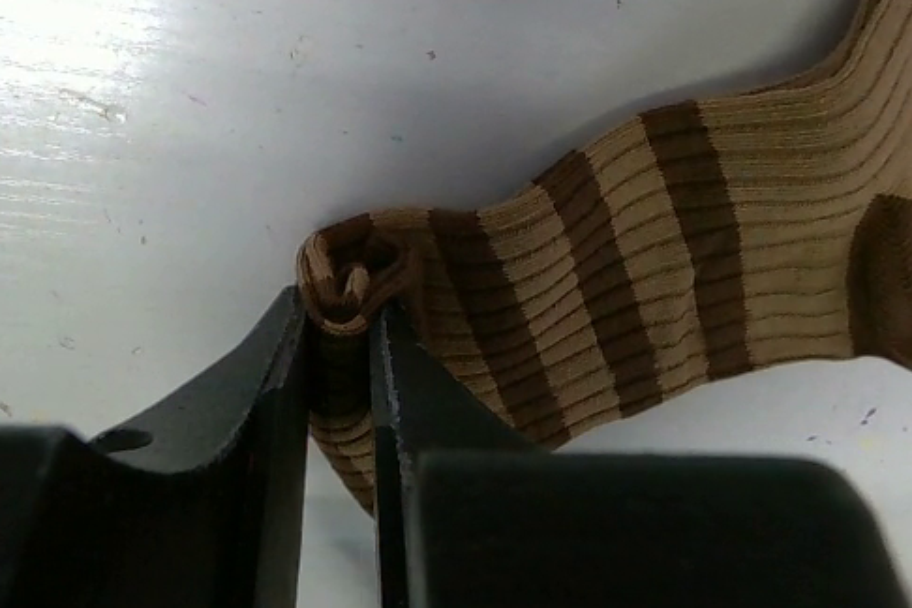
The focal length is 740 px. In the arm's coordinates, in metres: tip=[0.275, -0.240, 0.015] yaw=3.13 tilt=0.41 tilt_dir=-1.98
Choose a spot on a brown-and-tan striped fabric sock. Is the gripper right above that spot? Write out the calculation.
Brown-and-tan striped fabric sock: pixel (792, 222)
Spot straight below the gripper: (345, 305)
Error right in the picture ≈ 0.093 m
Error up in the picture ≈ 0.014 m
Picture right, in the arm's axes = (cos(yaw), sin(yaw)) = (cos(3.13), sin(3.13)) = (-1.000, 0.012)
Picture up, in the arm's axes = (-sin(yaw), cos(yaw)) = (-0.012, -1.000)
Move = error right * picture right + error up * picture up = 0.093 * (-1.000, 0.012) + 0.014 * (-0.012, -1.000) = (-0.093, -0.013) m
New position = tip + move = (0.275, -0.240) + (-0.093, -0.013) = (0.182, -0.253) m
Length of the move = sqrt((-0.093)^2 + (-0.013)^2) = 0.094 m
Lined up (within 0.02 m)? 0.094 >= 0.02, so no
